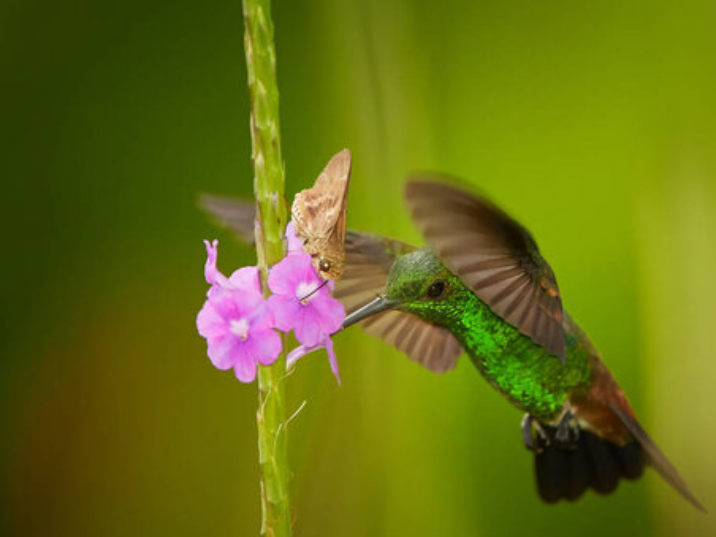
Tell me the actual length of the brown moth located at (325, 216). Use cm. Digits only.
2.4
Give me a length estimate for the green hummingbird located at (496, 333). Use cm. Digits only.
14.3
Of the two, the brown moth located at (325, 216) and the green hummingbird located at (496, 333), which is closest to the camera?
brown moth
